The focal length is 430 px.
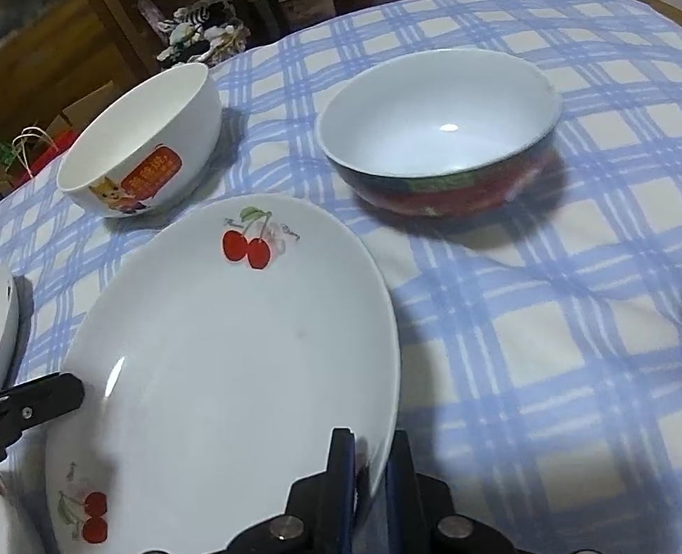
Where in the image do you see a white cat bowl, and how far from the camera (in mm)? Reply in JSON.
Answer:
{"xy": [145, 147], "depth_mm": 228}

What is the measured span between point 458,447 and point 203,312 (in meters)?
0.127

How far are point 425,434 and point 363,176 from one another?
0.100 meters

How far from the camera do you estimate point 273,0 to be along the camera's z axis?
3.578 feet

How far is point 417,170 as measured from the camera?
0.716 feet

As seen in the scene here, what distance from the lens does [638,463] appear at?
11.3 centimetres

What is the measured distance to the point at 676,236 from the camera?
160 mm

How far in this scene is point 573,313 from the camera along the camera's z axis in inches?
5.86

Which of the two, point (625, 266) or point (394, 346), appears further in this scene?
point (625, 266)

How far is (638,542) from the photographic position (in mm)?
98

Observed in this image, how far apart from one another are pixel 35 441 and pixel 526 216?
0.312 metres

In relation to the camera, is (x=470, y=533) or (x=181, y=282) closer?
(x=470, y=533)

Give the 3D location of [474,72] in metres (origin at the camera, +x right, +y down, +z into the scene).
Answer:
(0.067, -0.109, 0.202)

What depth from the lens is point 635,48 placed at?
242 mm

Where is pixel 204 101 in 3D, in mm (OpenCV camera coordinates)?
(-87, -114, 253)

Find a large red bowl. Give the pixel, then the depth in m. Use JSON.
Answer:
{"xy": [440, 133], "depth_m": 0.218}

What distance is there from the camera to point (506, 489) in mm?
127

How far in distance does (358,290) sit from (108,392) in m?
0.141

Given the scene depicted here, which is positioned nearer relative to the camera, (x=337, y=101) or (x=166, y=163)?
(x=337, y=101)

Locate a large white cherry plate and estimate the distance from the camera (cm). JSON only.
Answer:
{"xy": [229, 372], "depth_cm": 17.3}
